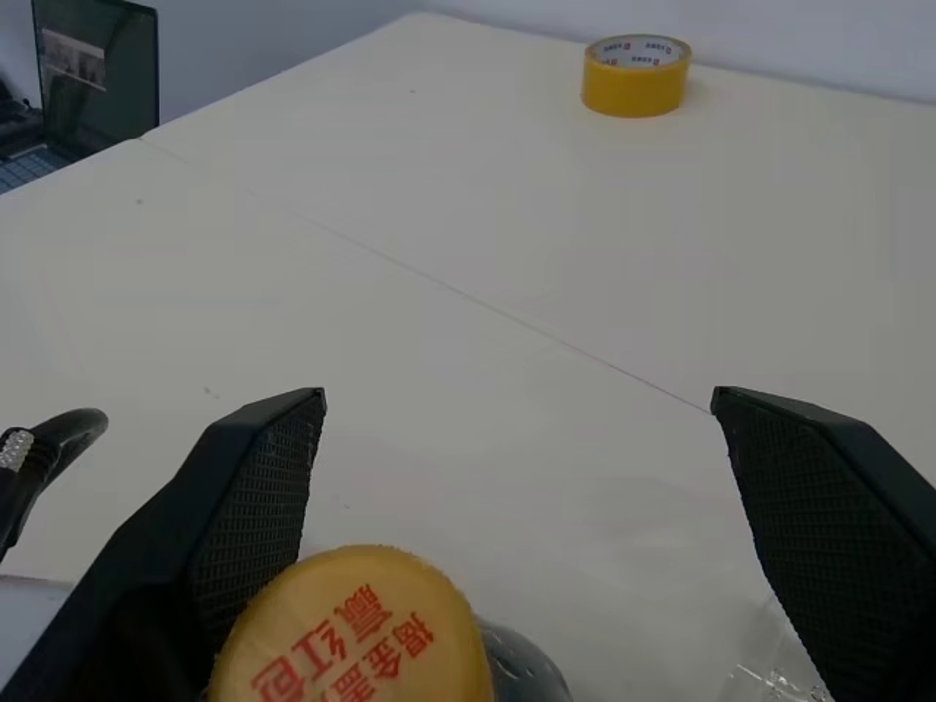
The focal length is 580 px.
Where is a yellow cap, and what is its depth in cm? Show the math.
Position in the image: (359, 622)
Edges: (236, 623), (474, 623)
Apparent size = 474 - 236 = 238 px
True size ≈ 2.7 cm
Depth = focal length * true size / apparent size = 580 * 2.7 / 238 = 6.6 cm
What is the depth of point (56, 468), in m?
0.16
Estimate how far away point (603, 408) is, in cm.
27.3
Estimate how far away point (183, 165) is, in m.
0.48
